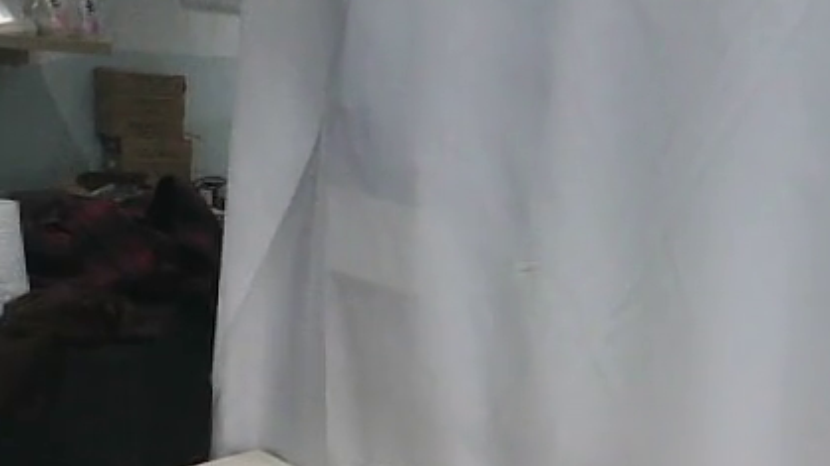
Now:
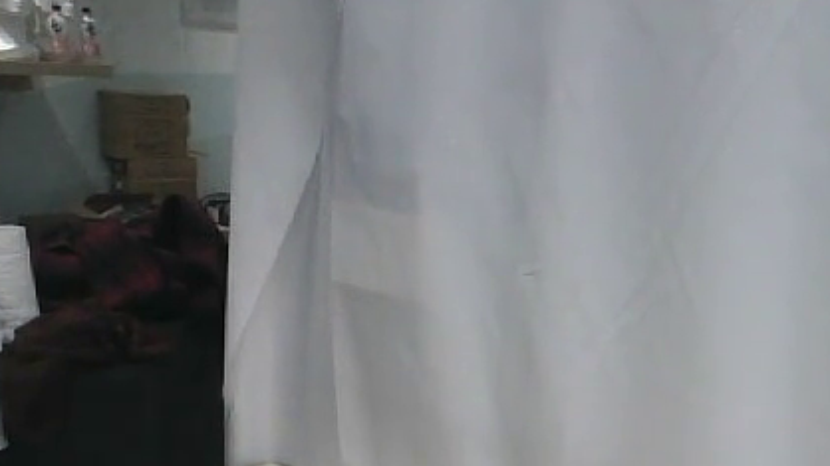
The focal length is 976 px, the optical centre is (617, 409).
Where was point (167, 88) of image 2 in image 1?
[165, 68]
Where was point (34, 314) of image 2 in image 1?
[24, 290]
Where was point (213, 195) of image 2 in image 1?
[207, 177]
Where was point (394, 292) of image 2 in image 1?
[388, 283]
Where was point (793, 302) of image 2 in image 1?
[788, 309]
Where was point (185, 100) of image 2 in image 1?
[182, 80]
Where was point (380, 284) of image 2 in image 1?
[374, 274]
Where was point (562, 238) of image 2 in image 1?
[560, 236]
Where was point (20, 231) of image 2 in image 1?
[13, 205]
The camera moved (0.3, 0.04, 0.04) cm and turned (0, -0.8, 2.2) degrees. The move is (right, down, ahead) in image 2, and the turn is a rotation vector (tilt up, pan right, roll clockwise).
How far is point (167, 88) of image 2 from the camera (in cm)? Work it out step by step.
Same point in image 1: (165, 68)
Lens distortion: small
With the camera's turn undone = (165, 68) rotated by (0, 0.8, -2.2) degrees = (169, 87)
Shift in x = 169 - 167 = 2 px, too small to triangulate
Depth ~ 460.9 cm
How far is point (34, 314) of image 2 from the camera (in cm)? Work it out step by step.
Same point in image 1: (24, 290)
Lens distortion: small
With the camera's turn undone = (24, 290) rotated by (0, 0.8, -2.2) degrees = (38, 313)
Shift in x = 38 - 34 = 4 px, too small to triangulate
Depth ~ 97.0 cm
